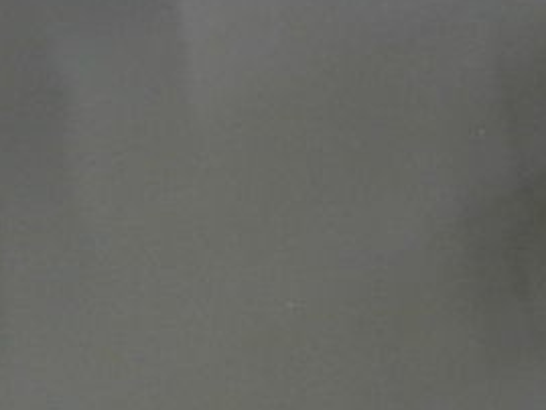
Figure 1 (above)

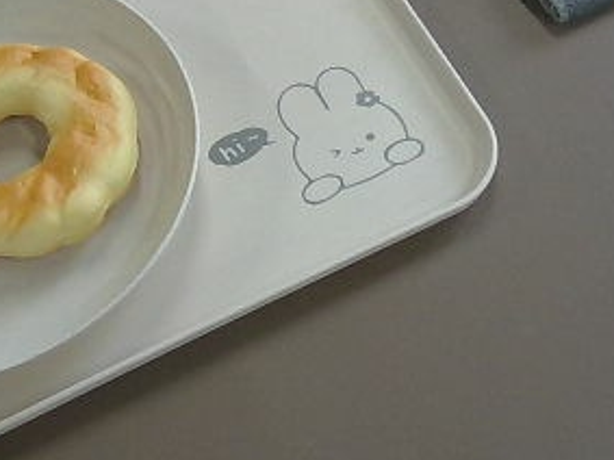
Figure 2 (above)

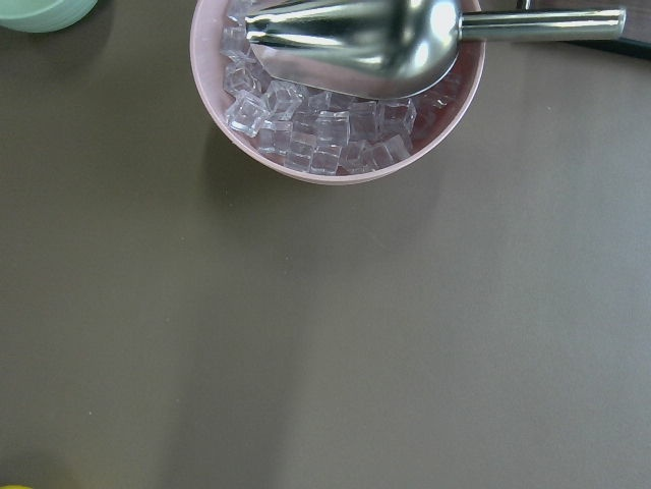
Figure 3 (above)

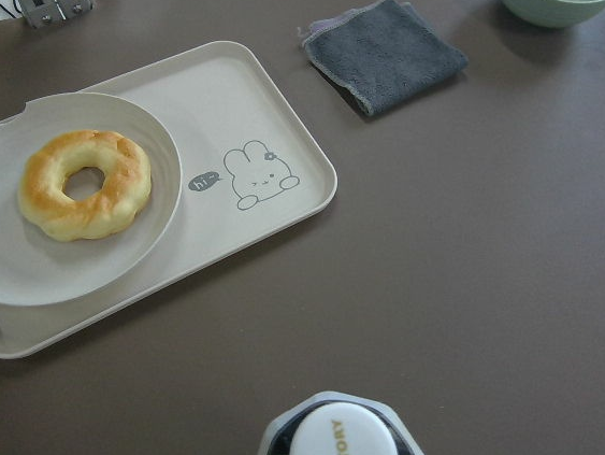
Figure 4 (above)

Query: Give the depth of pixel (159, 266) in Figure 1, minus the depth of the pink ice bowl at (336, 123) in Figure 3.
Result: 66mm.
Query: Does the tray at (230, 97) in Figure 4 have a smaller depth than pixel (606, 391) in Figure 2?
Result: No.
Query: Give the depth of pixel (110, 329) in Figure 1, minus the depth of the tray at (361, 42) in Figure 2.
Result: -69mm.
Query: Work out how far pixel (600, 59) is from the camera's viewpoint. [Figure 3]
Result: 412mm.
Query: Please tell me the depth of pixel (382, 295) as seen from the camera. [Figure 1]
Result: 409mm.
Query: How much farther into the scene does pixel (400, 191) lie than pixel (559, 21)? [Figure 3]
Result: 112mm.
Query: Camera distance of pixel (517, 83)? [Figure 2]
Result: 467mm.
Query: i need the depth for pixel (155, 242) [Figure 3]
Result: 397mm.
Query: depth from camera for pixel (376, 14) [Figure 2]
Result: 487mm.
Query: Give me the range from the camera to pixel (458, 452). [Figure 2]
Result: 393mm.
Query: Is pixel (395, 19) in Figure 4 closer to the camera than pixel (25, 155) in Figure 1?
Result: No.
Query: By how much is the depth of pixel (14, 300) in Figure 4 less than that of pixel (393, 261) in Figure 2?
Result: 70mm.
